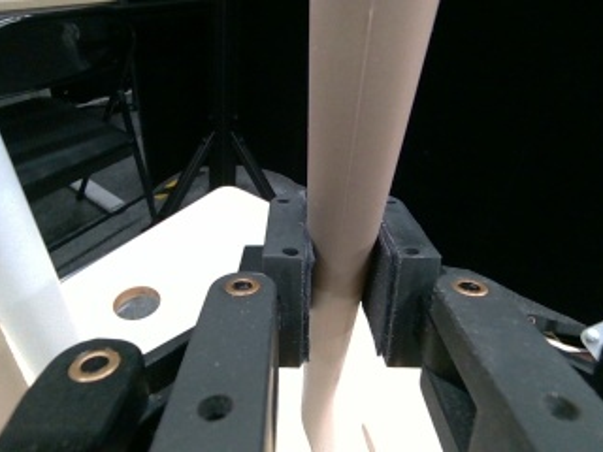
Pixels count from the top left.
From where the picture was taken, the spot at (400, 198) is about 129.3 centimetres away.
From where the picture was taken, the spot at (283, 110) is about 142.8 centimetres away.
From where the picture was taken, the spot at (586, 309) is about 111.0 centimetres away.
